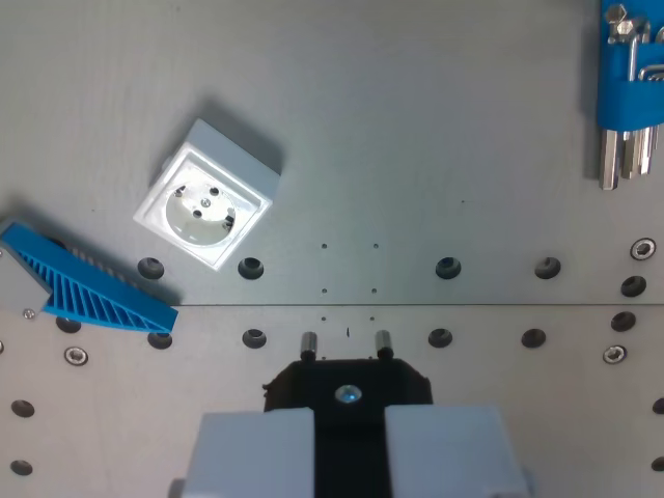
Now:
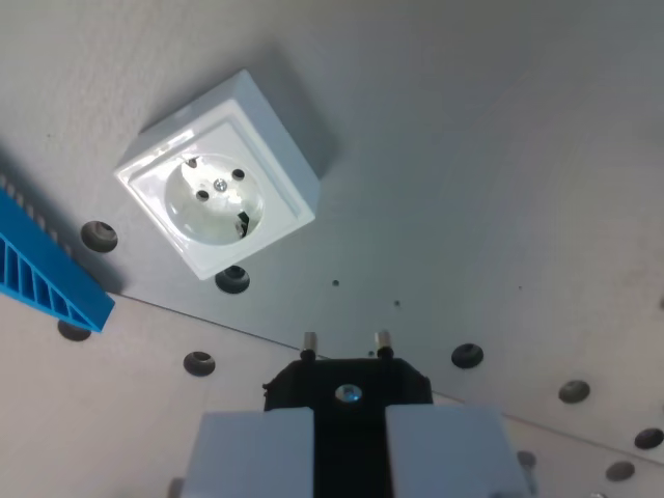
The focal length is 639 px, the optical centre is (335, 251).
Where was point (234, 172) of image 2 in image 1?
[211, 190]
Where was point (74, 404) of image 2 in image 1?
[180, 396]
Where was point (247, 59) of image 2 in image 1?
[197, 110]
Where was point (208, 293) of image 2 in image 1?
[237, 284]
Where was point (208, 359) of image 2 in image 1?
[260, 335]
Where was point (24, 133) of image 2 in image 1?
[77, 214]
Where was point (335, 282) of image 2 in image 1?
[324, 245]
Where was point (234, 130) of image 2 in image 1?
[193, 162]
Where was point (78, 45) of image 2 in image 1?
[88, 143]
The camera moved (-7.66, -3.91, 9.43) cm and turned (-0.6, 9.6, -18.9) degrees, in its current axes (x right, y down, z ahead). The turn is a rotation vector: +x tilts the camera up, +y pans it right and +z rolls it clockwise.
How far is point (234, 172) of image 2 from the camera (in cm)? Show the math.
In image 1: (211, 190)
Lens distortion: small
With the camera's turn undone = (211, 190) rotated by (0.6, -9.6, 18.9) degrees = (126, 124)
Parallax in x = 126 − 234 = -108 px
Pixels from centre = 126 − 335 = -209 px
Depth = (focal length × move right − pixels from centre × move ahead) ÷ parallax = (639 × (-7.66) − (-209) × 9.43) ÷ (-108) = (-4894.74 − (-1970.87)) ÷ (-108) = -2923.87 ÷ (-108) = 27.1 cm
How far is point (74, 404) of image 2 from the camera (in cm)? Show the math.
In image 1: (180, 396)
Lens distortion: small
With the camera's turn undone = (180, 396) rotated by (0.6, -9.6, 18.9) degrees = (22, 318)
Parallax in y = 318 − 404 = -86 px
Pixels from centre = 318 − 251 = 67 px
Depth = (focal length × move down − pixels from centre × move ahead) ÷ parallax = (639 × (-3.91) − 67 × 9.43) ÷ (-86) = (-2498.49 − 631.81) ÷ (-86) = -3130.3 ÷ (-86) = 36.4 cm
